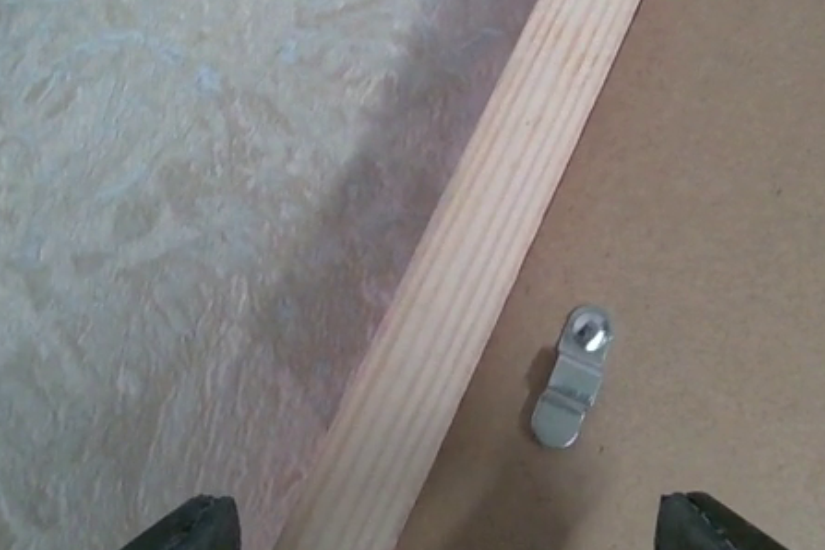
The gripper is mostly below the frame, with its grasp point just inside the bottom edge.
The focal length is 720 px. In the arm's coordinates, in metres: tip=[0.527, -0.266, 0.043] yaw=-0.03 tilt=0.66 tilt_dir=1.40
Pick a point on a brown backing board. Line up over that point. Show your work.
Brown backing board: pixel (792, 200)
Going straight down, the gripper lands at: (434, 515)
Error right in the picture ≈ 0.067 m
Error up in the picture ≈ 0.055 m
Picture right, in the arm's axes = (cos(yaw), sin(yaw)) = (cos(-0.03), sin(-0.03)) = (1.000, -0.030)
Picture up, in the arm's axes = (-sin(yaw), cos(yaw)) = (0.030, 1.000)
Move = error right × picture right + error up × picture up = 0.067 × (1.000, -0.030) + 0.055 × (0.030, 1.000) = (0.069, 0.053) m
New position = tip + move = (0.527, -0.266) + (0.069, 0.053) = (0.596, -0.213) m
Distance to move = √(0.069² + 0.053²) = 0.087 m
Lined up to begin with (within 0.02 m)? 0.087 ≥ 0.02, so no
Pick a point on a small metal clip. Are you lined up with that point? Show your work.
Small metal clip: pixel (574, 384)
Going straight down, the gripper lands at: (434, 515)
Error right in the picture ≈ 0.023 m
Error up in the picture ≈ 0.022 m
Picture right, in the arm's axes = (cos(yaw), sin(yaw)) = (cos(-0.03), sin(-0.03)) = (1.000, -0.030)
Picture up, in the arm's axes = (-sin(yaw), cos(yaw)) = (0.030, 1.000)
Move = error right × picture right + error up × picture up = 0.023 × (1.000, -0.030) + 0.022 × (0.030, 1.000) = (0.024, 0.021) m
New position = tip + move = (0.527, -0.266) + (0.024, 0.021) = (0.551, -0.245) m
Distance to move = √(0.024² + 0.021²) = 0.032 m
Lined up (within 0.02 m)? 0.032 ≥ 0.02, so no
